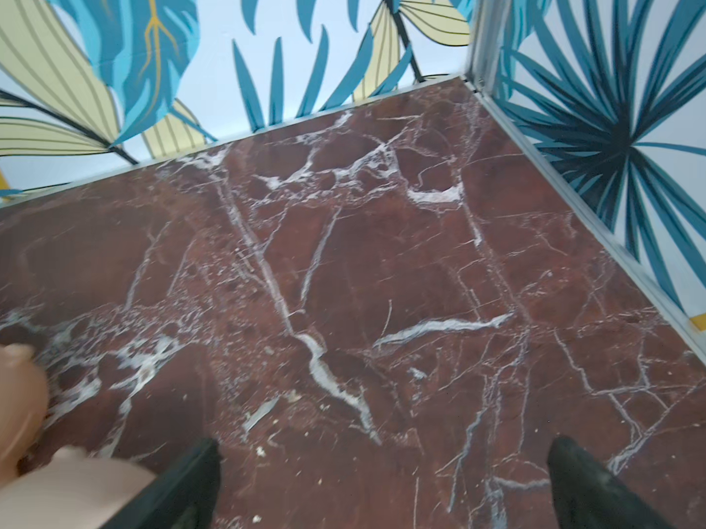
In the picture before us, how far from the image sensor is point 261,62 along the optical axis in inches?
17.63

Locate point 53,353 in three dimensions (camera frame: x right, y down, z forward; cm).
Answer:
(-27.9, 7.9, 33.9)

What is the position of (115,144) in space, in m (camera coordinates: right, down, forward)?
(-0.313, -0.149, 0.475)

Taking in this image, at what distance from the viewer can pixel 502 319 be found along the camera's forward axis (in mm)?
294

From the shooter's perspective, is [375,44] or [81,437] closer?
[81,437]

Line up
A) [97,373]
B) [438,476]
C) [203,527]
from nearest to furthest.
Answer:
1. [203,527]
2. [438,476]
3. [97,373]

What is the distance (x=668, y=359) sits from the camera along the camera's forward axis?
256 mm

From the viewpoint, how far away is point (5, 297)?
381 millimetres

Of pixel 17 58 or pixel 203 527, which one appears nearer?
pixel 203 527

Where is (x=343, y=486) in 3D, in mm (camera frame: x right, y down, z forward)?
(-5, 154, 249)

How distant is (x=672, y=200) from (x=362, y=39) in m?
0.409

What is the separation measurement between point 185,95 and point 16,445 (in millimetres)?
380

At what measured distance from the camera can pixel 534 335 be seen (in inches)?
11.15

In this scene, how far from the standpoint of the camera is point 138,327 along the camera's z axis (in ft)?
1.121

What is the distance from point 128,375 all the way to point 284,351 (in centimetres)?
14.0

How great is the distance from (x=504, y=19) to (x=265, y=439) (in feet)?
1.835

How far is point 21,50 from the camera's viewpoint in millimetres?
382

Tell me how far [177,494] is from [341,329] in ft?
0.766

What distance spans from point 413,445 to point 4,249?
494 millimetres

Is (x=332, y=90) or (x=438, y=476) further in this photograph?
(x=332, y=90)

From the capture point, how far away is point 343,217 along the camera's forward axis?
1.246 ft

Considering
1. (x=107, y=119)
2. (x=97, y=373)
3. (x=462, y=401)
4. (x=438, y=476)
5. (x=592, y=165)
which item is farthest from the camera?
(x=107, y=119)

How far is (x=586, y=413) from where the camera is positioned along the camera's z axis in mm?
247
